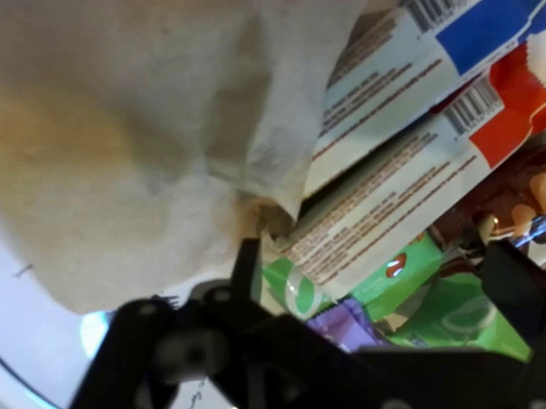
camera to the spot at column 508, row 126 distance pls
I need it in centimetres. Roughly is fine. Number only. 16
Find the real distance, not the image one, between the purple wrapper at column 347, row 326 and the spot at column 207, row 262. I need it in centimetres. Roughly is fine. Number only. 8
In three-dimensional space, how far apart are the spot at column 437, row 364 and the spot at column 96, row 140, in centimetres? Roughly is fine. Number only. 11
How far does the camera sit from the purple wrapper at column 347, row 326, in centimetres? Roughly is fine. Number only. 21
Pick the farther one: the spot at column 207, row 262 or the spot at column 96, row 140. spot at column 207, row 262
